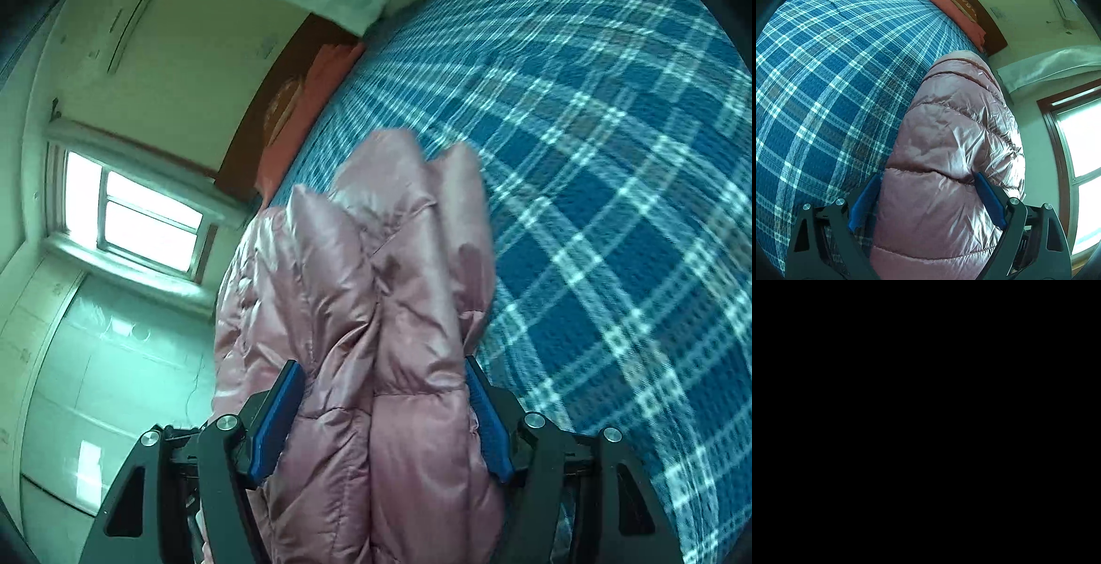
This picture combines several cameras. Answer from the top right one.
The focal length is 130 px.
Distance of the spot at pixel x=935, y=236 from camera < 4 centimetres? No
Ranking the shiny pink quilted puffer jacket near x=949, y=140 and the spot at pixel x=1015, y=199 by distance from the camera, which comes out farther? shiny pink quilted puffer jacket near x=949, y=140
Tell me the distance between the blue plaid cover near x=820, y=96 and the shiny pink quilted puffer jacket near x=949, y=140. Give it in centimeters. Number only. 11.2
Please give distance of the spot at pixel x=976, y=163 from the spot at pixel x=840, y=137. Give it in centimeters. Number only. 11.1
